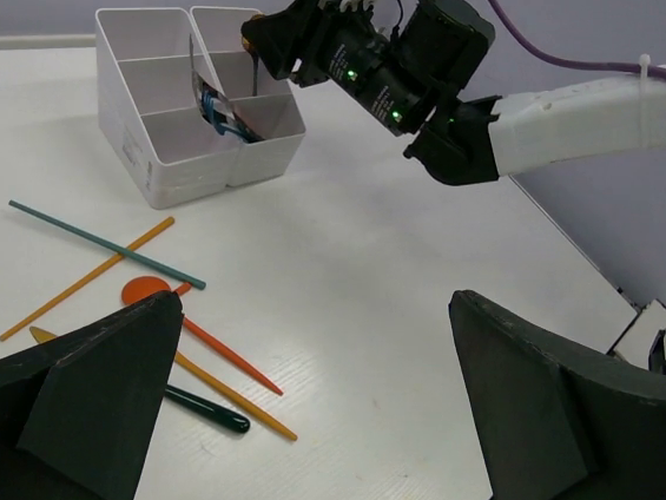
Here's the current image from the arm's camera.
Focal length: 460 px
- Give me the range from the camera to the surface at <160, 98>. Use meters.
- approx. 0.487 m
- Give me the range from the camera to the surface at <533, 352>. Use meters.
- approx. 0.092 m
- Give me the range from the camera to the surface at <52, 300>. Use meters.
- approx. 0.387 m
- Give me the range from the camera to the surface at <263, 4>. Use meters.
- approx. 0.749 m
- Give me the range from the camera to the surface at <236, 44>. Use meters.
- approx. 0.548 m
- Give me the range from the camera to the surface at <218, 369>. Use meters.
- approx. 0.412 m
